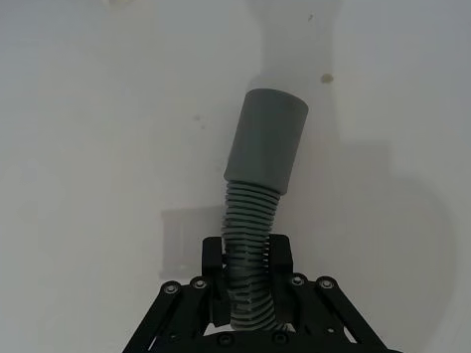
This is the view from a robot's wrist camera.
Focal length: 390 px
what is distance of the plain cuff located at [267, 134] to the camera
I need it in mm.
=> 158 mm
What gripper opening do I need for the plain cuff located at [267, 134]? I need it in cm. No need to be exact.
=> 3 cm
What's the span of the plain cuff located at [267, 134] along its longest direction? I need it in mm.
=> 39 mm
